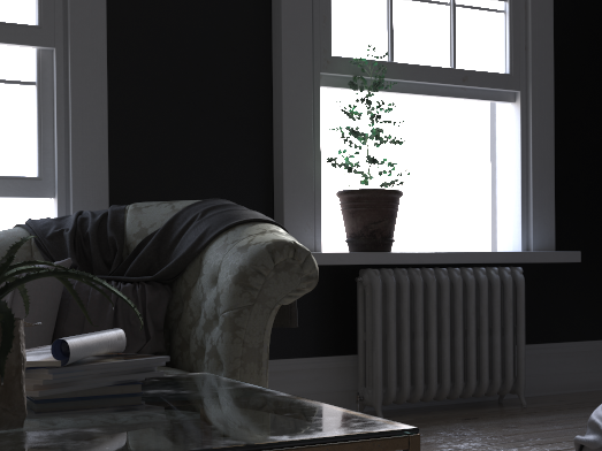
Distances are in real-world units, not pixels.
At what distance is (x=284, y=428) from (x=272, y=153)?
3.95 m

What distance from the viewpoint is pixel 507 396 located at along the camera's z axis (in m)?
6.19

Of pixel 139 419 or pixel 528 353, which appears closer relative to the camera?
pixel 139 419

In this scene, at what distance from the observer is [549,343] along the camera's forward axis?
6.39m

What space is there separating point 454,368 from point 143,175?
79.7 inches

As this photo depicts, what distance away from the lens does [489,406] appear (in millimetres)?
5885

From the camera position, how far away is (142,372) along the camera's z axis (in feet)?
7.59

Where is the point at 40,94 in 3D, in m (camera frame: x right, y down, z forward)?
(-1.25, -0.63, 5.09)

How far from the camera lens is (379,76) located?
576 centimetres

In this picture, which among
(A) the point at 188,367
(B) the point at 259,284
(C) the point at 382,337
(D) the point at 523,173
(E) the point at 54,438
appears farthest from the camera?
(D) the point at 523,173

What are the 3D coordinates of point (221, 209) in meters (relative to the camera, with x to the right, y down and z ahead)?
(-0.33, -0.06, 4.30)

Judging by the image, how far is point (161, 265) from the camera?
4321 mm

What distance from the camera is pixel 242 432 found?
1743 mm

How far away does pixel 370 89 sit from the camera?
220 inches

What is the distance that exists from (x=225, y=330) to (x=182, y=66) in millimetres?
2104

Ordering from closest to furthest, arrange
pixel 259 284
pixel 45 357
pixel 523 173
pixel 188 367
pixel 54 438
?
pixel 54 438
pixel 45 357
pixel 259 284
pixel 188 367
pixel 523 173

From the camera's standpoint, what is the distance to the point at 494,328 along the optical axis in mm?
5779

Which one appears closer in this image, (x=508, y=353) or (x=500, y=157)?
(x=508, y=353)

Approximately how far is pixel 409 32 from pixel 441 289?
151cm

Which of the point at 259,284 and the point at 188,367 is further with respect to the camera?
the point at 188,367

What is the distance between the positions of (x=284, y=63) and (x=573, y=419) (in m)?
2.46

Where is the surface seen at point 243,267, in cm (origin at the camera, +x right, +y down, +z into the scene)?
(-21, 16, 379)

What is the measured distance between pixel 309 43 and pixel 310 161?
0.64 m
